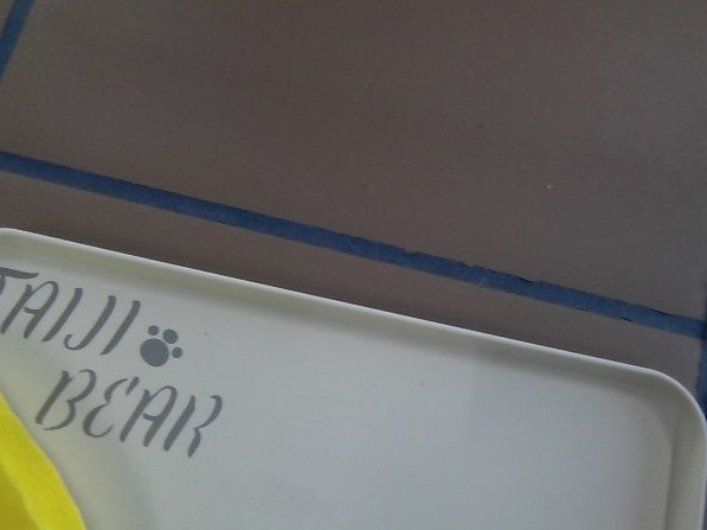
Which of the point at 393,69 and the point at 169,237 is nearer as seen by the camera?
the point at 169,237

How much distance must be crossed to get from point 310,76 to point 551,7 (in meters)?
0.147

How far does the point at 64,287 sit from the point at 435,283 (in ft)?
0.599

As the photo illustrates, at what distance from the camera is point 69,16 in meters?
0.299

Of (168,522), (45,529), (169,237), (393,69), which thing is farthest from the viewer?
(393,69)

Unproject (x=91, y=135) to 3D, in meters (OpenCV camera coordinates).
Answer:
(-0.136, -0.067, 0.286)

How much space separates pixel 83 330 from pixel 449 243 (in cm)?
18.6

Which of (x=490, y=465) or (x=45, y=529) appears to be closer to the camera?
(x=45, y=529)

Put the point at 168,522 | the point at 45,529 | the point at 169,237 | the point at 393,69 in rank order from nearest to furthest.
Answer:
the point at 45,529 < the point at 168,522 < the point at 169,237 < the point at 393,69

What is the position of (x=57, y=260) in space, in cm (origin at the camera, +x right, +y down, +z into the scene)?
(-14.4, -0.2, 26.8)

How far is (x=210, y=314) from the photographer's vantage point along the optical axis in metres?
0.269

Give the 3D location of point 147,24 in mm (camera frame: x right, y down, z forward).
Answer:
(-112, -131, 301)

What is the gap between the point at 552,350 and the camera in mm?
267

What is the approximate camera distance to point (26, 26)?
29.6 centimetres

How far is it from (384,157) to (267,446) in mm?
158

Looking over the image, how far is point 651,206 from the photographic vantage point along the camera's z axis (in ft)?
0.982

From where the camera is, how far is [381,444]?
26.3 cm

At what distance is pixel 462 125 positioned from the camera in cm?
30.2

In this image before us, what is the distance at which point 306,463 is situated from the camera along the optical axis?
10.17 inches

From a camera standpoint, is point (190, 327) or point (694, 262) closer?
point (190, 327)

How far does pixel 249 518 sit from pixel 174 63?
234mm

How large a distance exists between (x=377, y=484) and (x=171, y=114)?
0.214 m

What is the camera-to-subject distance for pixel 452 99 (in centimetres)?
30.5
